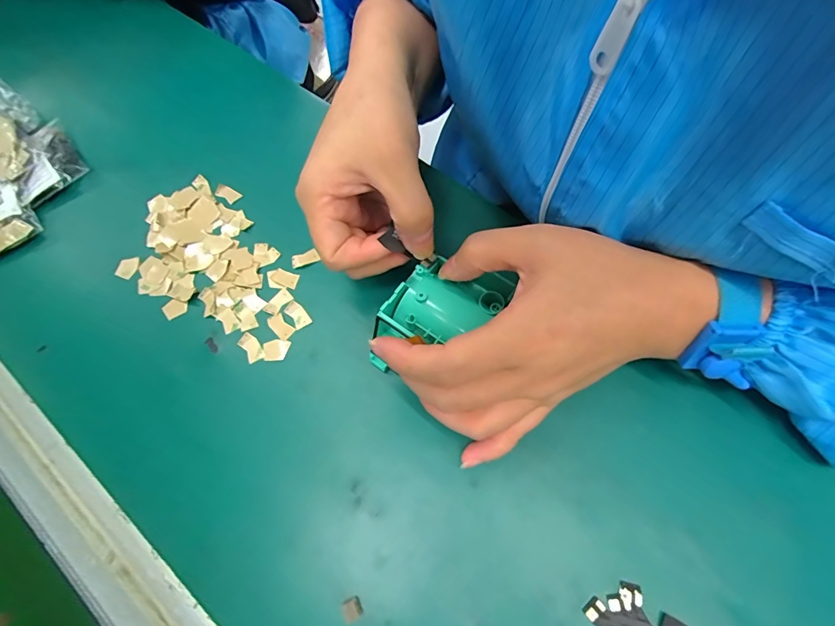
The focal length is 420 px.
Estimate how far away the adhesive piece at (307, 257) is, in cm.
29.9
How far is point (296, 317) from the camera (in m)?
0.28
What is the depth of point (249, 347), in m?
0.27
